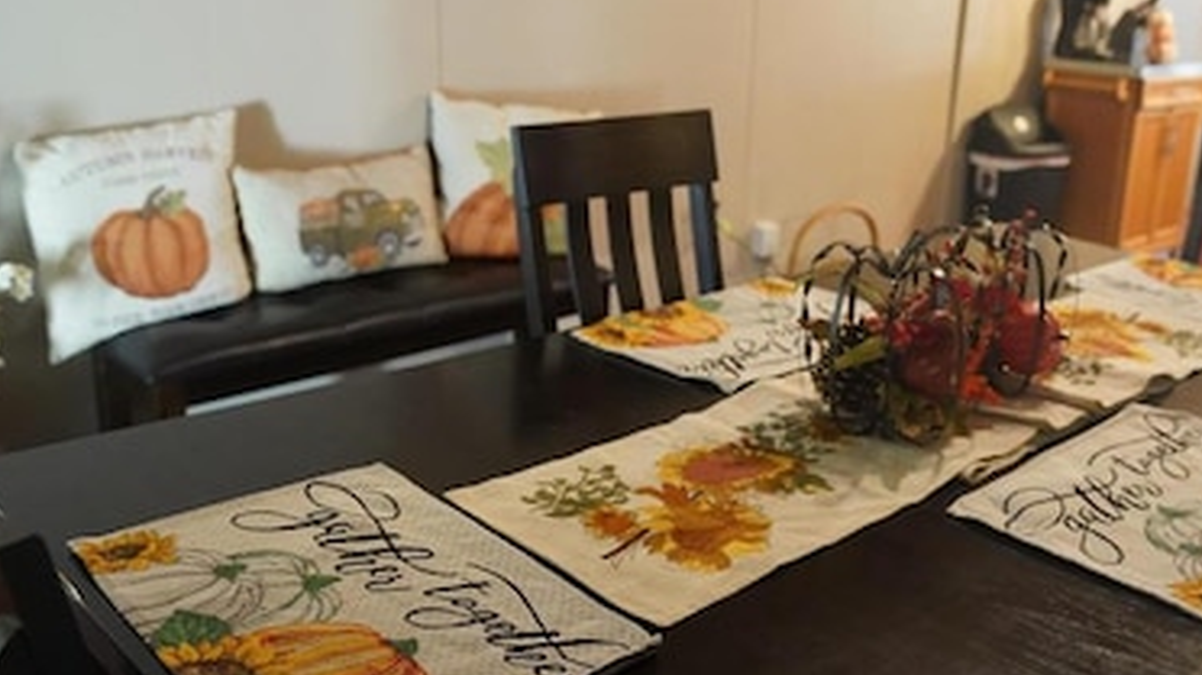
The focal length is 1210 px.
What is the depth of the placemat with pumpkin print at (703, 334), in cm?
168.6
